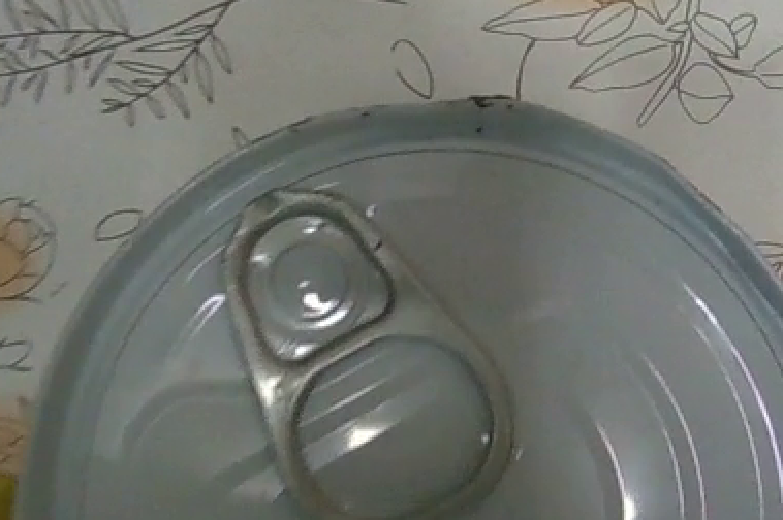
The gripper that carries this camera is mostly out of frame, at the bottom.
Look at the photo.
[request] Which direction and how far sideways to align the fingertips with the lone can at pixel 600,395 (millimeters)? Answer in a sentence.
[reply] The side offset from the fingertips to the lone can at pixel 600,395 works out to 13 millimeters to the right.
